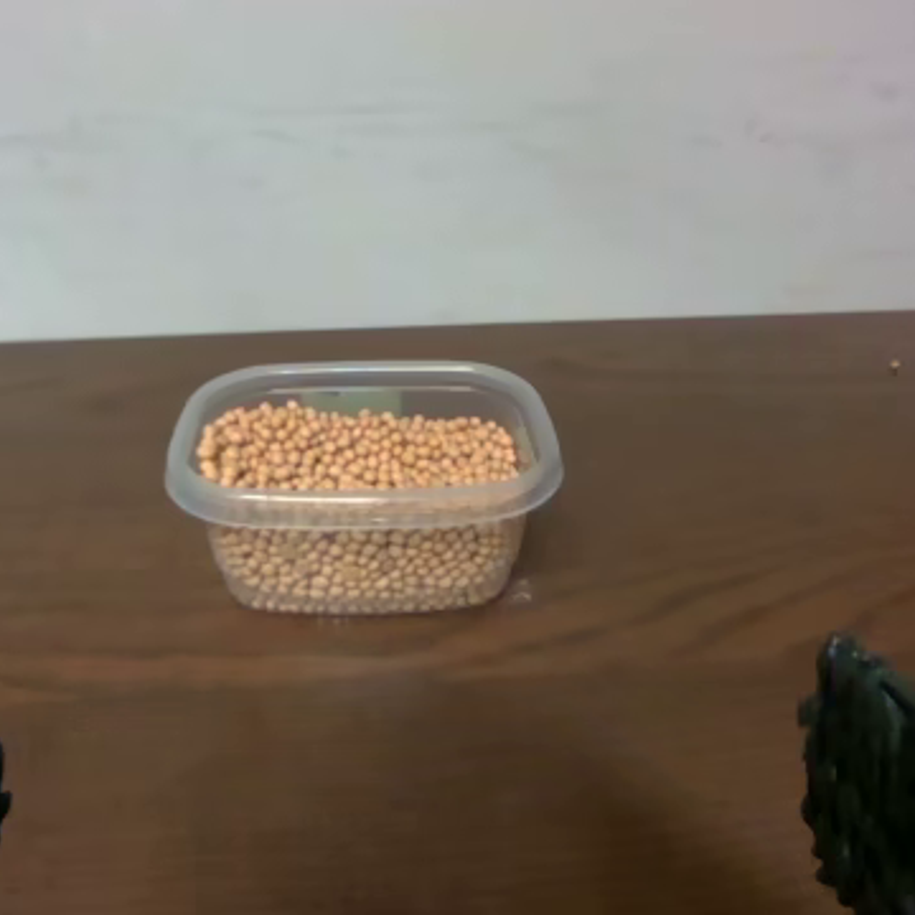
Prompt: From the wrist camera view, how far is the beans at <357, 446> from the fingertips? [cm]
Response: 28

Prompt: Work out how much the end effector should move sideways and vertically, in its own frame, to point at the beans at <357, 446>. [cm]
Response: left: 1 and down: 8

